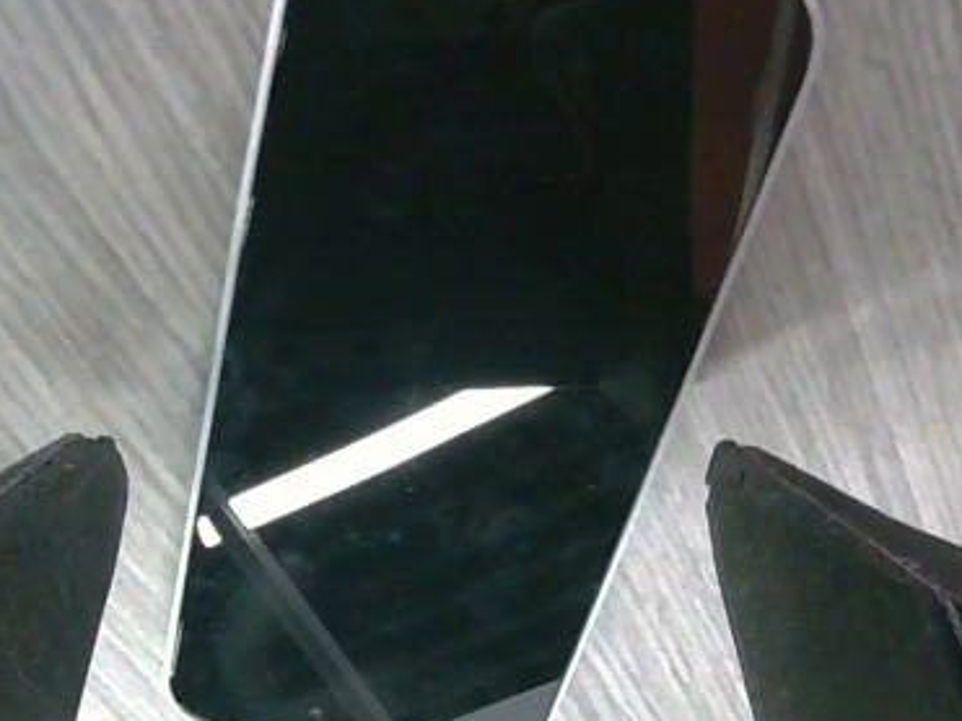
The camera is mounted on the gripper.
Prompt: Relative to the hand, does the phone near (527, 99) fall on the left or right?
Response: Right.

Prompt: If the gripper moves 0.57 in in the direction it points, is it still short of the phone, or not?
Response: Yes.

